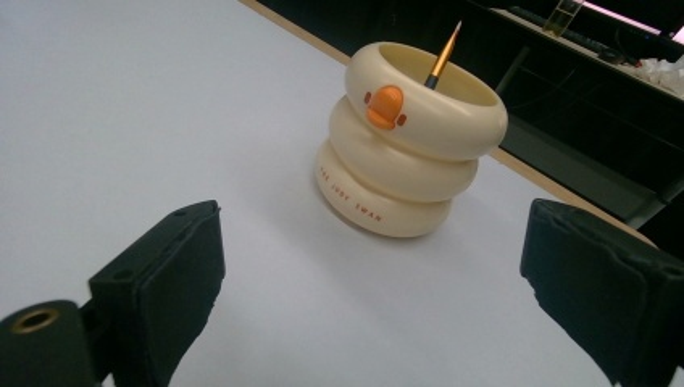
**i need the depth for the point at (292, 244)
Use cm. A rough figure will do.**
I'd say 21 centimeters.

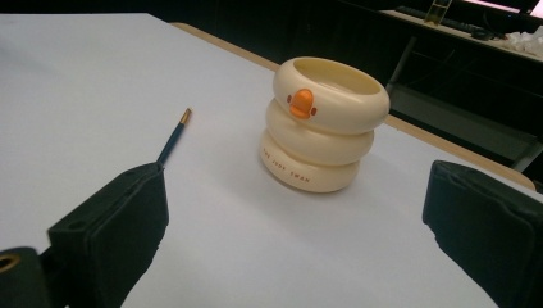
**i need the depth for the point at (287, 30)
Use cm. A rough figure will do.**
I'd say 160 centimeters.

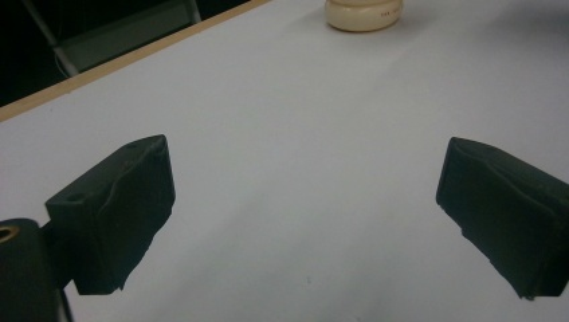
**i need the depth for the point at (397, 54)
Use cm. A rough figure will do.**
I'd say 33 centimeters.

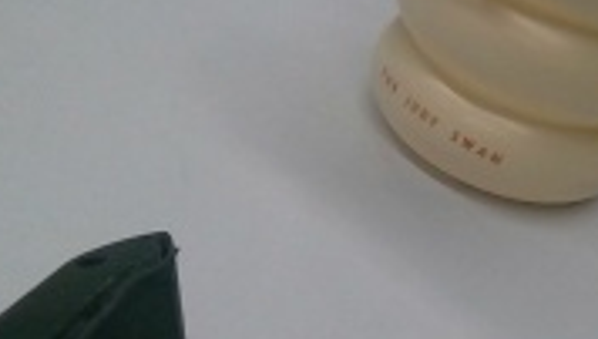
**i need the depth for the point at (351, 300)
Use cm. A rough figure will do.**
I'd say 19 centimeters.

